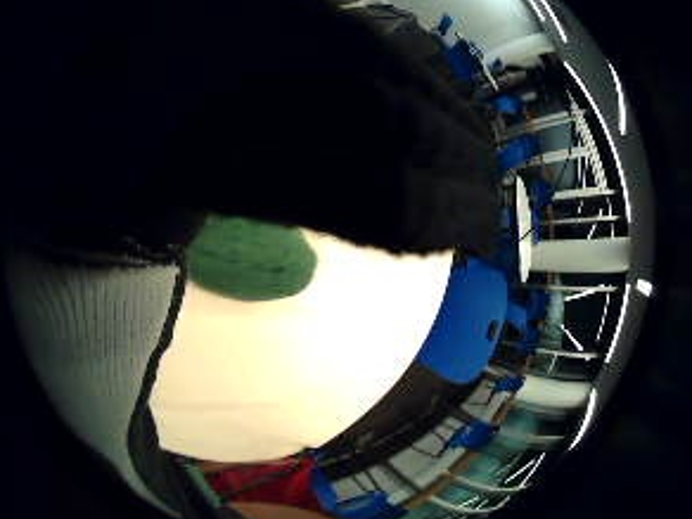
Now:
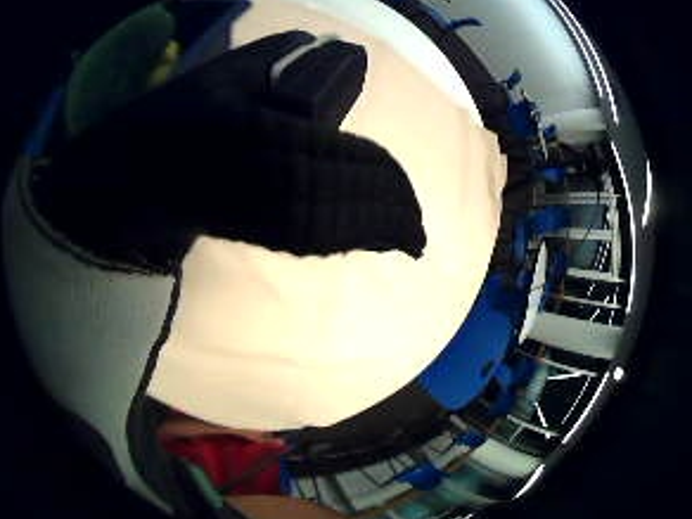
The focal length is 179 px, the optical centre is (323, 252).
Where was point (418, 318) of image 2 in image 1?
[377, 314]
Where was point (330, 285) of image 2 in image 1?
[231, 326]
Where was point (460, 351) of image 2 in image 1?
[459, 314]
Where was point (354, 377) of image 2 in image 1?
[320, 398]
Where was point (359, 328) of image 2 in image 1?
[294, 354]
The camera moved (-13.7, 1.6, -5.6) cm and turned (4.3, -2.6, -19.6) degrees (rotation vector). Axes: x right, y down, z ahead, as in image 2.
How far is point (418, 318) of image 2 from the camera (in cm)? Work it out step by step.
Match in image 1: (377, 314)
Lens distortion: too large to triangulate
Estimated depth ≈ 33.0 cm
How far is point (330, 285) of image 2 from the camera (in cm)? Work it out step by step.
Match in image 1: (231, 326)
Lens distortion: too large to triangulate
Estimated depth ≈ 24.6 cm
